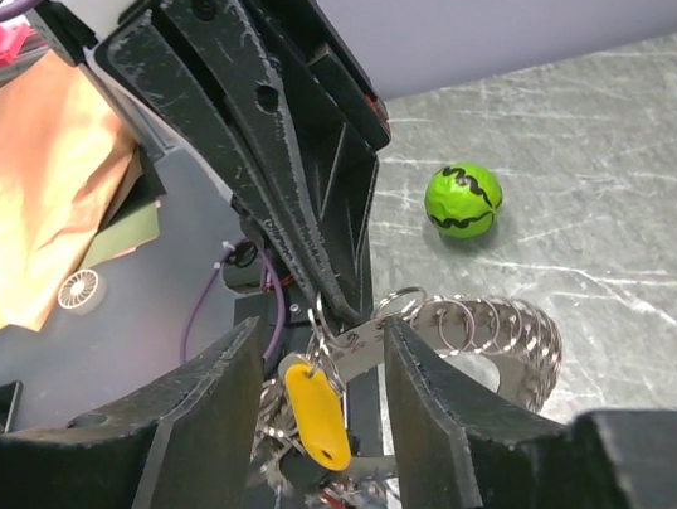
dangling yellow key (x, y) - column 315, row 426
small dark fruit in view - No
